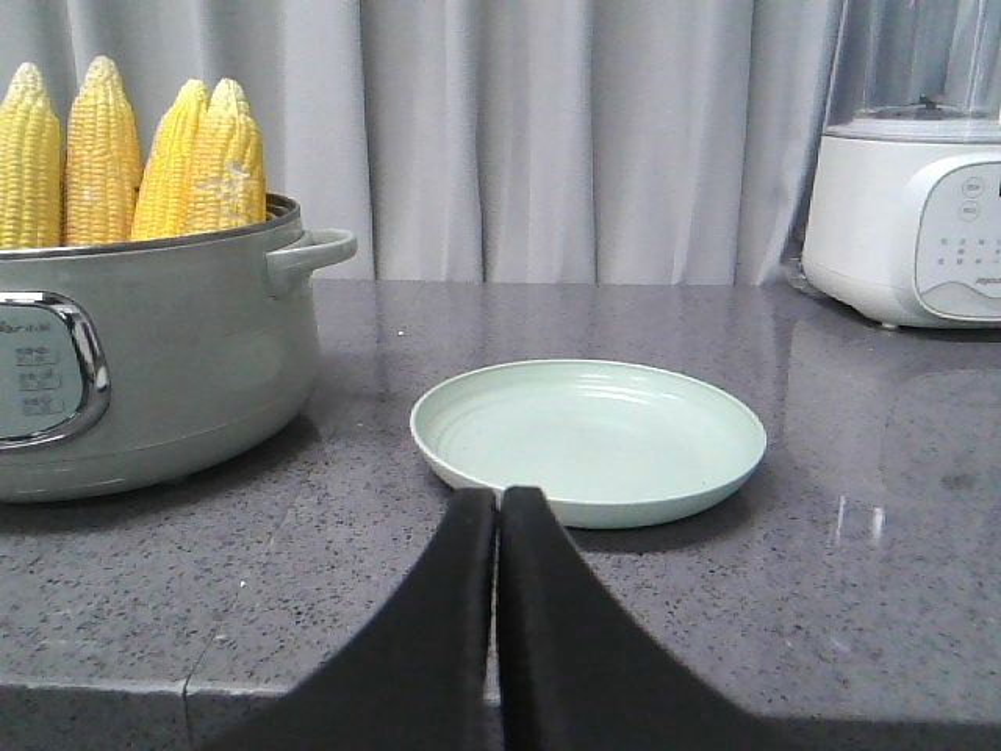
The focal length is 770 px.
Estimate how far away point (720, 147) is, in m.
0.830
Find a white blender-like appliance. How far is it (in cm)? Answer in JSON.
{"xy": [901, 246], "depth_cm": 65.9}
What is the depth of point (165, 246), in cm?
37.1
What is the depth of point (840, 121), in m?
0.782
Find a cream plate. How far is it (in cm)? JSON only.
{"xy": [627, 445], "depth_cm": 45.8}
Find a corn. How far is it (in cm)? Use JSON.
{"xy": [102, 140], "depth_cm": 50.3}
